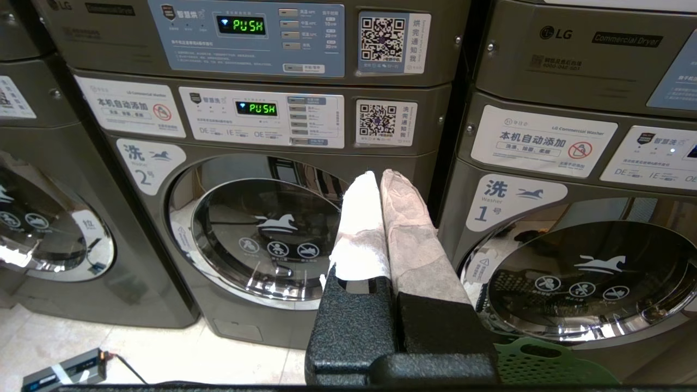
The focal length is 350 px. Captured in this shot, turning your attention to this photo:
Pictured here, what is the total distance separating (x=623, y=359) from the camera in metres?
0.942

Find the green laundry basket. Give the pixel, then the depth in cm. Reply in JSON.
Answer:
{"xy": [538, 364], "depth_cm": 96.1}

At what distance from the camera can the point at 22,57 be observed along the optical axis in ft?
2.032

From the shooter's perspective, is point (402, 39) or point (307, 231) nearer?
point (402, 39)

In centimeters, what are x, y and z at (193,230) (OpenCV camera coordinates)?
(-37.4, 8.5, 85.0)

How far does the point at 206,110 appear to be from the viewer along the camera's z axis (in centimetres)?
61.0

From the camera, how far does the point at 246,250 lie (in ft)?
2.910

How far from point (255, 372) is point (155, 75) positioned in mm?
980

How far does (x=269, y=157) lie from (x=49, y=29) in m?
0.389

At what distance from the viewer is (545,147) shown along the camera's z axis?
55.9 cm

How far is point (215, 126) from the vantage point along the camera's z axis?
63.0 cm

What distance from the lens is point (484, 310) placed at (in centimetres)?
86.8

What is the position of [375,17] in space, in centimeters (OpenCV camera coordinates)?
(3.7, -24.4, 48.6)

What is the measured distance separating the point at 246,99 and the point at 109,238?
63.8 cm

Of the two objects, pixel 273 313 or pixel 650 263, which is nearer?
pixel 650 263

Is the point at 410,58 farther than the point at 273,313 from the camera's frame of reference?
No

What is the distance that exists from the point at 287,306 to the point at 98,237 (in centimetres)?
53.1

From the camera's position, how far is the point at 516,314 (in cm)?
87.5

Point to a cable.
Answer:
(129, 366)
